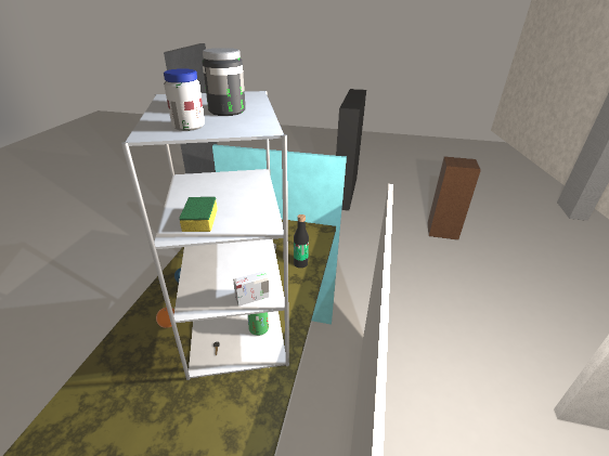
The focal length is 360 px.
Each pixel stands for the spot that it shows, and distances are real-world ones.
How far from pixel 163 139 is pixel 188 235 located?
235 mm

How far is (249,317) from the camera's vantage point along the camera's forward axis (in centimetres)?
112.8

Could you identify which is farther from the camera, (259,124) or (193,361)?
(193,361)

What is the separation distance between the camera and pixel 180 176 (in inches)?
42.98

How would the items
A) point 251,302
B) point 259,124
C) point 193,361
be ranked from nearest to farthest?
point 259,124 → point 251,302 → point 193,361

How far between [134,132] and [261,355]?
733mm

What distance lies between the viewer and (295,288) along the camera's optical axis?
137.1cm

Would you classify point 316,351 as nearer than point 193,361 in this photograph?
No

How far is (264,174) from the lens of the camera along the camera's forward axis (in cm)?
110.8

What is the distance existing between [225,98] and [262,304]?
0.523m

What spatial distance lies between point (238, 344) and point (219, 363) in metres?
0.086

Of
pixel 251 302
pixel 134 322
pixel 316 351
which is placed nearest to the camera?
pixel 251 302

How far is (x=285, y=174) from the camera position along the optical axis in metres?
0.740

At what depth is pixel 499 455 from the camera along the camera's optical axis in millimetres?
1619

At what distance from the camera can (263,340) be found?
1.148m

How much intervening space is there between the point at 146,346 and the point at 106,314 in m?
1.409

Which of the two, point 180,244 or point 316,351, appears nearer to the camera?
point 180,244

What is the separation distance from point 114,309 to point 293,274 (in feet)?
5.055

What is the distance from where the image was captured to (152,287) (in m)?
1.358

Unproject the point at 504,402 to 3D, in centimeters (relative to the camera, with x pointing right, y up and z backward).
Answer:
(102.5, -89.7, -184.1)

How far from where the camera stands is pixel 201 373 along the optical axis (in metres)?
1.041

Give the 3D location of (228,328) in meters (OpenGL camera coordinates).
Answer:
(-0.257, -0.338, -1.187)

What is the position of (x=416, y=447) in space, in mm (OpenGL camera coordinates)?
(516, -1016, -1636)
